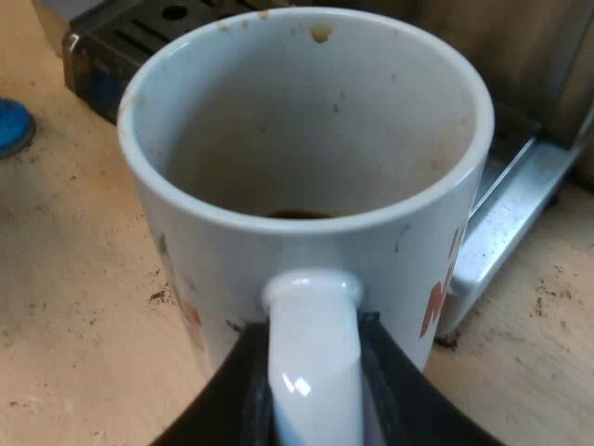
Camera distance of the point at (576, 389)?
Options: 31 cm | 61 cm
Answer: 31 cm
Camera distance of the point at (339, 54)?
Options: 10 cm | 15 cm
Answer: 15 cm
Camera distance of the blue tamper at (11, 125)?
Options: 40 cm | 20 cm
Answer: 40 cm
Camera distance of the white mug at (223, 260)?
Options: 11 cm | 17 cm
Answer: 11 cm
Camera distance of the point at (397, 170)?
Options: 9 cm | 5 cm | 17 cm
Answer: 17 cm
